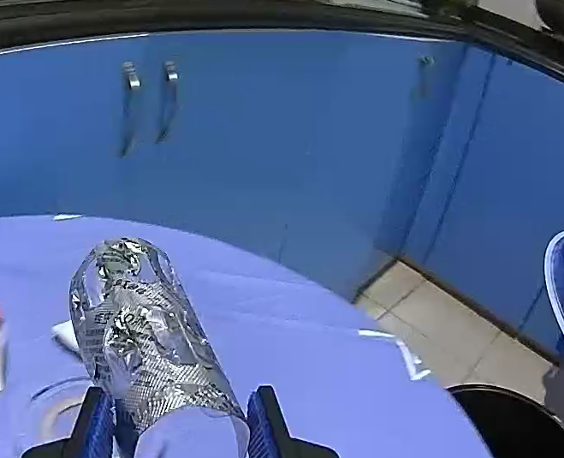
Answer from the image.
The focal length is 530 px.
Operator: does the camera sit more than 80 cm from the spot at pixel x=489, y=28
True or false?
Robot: True.
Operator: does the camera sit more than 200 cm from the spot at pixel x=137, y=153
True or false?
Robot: False.
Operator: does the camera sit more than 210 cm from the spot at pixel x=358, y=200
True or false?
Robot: False.
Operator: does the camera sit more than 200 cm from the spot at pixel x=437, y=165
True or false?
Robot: False.
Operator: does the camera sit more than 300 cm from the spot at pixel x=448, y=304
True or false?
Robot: False.
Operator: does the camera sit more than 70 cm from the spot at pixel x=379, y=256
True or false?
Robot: True.
